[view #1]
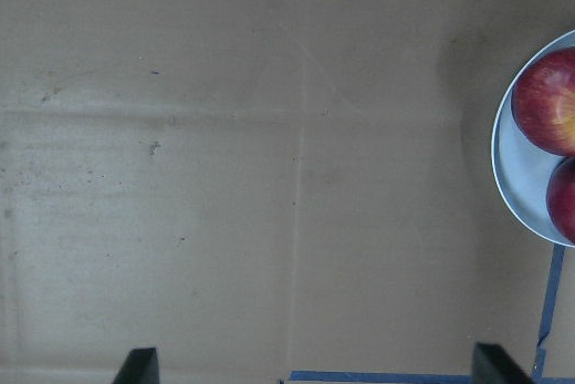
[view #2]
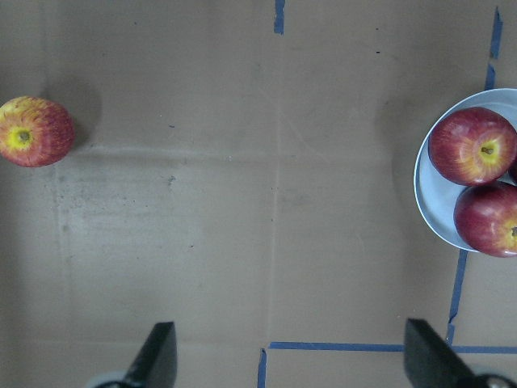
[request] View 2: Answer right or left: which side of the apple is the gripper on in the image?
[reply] Right
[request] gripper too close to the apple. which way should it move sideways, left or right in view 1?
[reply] Left
